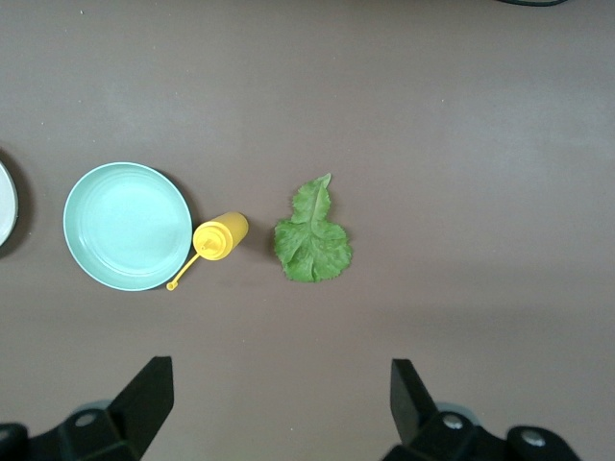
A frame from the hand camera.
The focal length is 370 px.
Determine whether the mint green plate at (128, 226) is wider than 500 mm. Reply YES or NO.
NO
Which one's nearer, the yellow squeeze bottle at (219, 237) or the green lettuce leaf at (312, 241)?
yellow squeeze bottle
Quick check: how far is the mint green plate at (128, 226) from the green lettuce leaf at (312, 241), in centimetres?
29.1
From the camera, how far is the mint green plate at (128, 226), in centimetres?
58.3
